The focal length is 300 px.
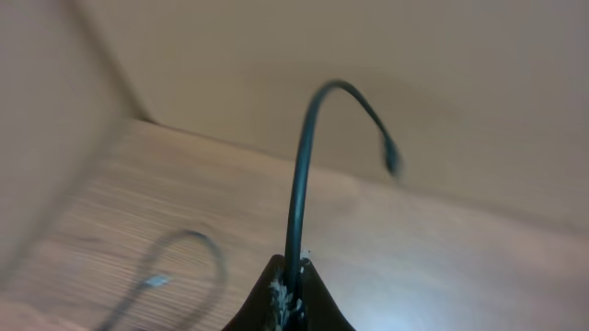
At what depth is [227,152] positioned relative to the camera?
611mm

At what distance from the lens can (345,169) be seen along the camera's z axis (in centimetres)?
57.1

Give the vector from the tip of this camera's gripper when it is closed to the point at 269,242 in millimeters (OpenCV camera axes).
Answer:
(-44, 96, 412)

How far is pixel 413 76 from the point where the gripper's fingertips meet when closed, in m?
0.342

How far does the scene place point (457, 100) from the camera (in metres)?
0.376

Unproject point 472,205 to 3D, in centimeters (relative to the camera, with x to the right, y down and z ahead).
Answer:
(31.8, 7.1, 53.4)

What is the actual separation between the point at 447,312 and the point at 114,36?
67.5 centimetres

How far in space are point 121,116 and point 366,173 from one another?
532mm

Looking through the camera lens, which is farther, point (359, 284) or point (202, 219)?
point (202, 219)

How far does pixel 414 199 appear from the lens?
54.6cm

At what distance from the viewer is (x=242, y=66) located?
44.3cm

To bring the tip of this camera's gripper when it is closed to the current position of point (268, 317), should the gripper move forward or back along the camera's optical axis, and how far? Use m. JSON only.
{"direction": "back", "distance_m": 0.036}

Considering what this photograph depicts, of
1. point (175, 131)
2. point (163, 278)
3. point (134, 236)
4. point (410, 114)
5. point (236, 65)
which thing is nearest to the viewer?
point (410, 114)

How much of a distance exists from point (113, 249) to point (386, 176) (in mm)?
494

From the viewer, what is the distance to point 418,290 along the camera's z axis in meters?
0.461

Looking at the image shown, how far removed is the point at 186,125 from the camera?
0.624m

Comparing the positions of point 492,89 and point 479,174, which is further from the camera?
point 479,174

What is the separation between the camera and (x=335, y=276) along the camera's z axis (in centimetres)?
47.5

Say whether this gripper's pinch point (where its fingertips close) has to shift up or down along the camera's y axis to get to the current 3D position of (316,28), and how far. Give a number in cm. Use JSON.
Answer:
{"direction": "up", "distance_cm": 19.9}

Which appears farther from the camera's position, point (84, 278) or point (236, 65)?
point (84, 278)

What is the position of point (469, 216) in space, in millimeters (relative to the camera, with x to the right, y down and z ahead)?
(309, 90, 527)

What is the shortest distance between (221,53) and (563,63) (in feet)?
1.345

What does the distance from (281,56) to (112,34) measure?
0.954 ft

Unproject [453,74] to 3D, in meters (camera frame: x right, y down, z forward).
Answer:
(0.185, -0.108, 0.349)

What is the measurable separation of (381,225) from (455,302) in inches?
6.12

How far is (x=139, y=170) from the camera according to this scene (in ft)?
1.932

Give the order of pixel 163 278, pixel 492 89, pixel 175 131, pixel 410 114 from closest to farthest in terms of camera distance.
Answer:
pixel 492 89
pixel 410 114
pixel 163 278
pixel 175 131
